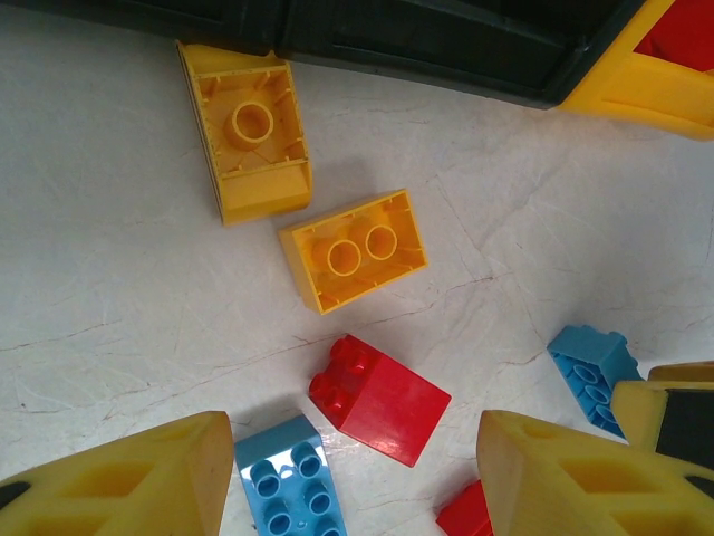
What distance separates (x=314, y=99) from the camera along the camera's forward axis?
0.171m

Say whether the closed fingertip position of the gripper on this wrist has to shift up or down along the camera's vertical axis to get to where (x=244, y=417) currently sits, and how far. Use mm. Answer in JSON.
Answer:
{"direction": "down", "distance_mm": 23}

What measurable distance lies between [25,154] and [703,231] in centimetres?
36.4

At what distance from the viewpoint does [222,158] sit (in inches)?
5.60

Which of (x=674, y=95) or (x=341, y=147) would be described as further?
(x=674, y=95)

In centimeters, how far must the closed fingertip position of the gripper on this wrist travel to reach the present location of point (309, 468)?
8.0

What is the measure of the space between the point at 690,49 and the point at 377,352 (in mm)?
208

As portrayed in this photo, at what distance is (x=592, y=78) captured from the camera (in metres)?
0.173

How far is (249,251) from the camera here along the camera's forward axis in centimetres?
16.6

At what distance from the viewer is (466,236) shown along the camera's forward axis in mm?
206

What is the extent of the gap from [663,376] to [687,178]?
12.8 cm

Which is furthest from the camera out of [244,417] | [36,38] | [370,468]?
[370,468]

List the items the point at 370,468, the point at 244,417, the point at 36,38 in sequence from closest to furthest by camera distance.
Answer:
1. the point at 36,38
2. the point at 244,417
3. the point at 370,468

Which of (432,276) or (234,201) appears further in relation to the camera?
(432,276)

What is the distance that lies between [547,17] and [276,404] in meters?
0.180

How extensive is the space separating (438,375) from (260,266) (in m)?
0.100

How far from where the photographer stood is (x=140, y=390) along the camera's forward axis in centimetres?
15.5

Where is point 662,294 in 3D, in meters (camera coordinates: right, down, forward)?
(0.195, 0.016, 0.271)

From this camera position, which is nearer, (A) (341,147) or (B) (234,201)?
(B) (234,201)

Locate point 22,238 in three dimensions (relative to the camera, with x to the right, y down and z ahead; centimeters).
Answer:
(-10.4, -1.0, 13.7)

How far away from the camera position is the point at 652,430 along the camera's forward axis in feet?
0.594

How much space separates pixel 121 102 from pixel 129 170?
0.022m

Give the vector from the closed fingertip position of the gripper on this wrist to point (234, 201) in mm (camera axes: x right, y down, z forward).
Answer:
(-39, -57, 51)

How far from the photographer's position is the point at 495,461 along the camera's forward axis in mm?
83

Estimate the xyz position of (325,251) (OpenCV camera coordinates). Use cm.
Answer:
(-0.9, -0.6, 15.6)

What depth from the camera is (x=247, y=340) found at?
0.169 m

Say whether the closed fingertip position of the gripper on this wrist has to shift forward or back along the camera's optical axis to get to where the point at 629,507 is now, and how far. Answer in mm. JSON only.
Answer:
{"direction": "back", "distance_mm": 36}
